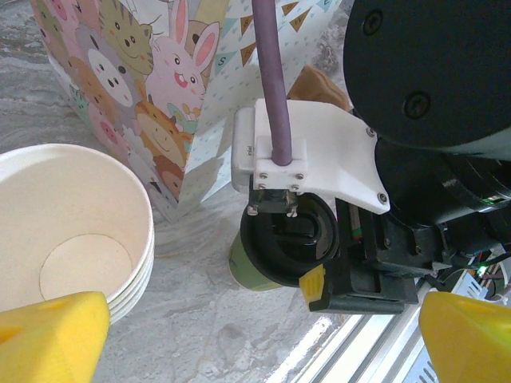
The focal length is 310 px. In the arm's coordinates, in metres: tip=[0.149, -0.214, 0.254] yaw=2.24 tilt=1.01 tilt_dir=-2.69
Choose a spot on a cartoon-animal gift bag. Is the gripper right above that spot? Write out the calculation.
Cartoon-animal gift bag: pixel (158, 73)
Where the gripper would land: (178, 351)
Offset right in the picture ≈ -0.050 m
Offset up in the picture ≈ 0.142 m
Picture right, in the arm's axes = (cos(yaw), sin(yaw)) = (cos(2.24), sin(2.24)) = (-0.620, 0.784)
Picture up, in the arm's axes = (-sin(yaw), cos(yaw)) = (-0.784, -0.620)
Move = offset right * picture right + offset up * picture up = -0.050 * (-0.620, 0.784) + 0.142 * (-0.784, -0.620) = (-0.080, -0.127) m
Goal = tip + move = (0.149, -0.214) + (-0.080, -0.127) = (0.069, -0.341) m
Distance to move = sqrt((-0.080)^2 + (-0.127)^2) = 0.150 m
Lined up (within 0.02 m)? 0.150 >= 0.02, so no
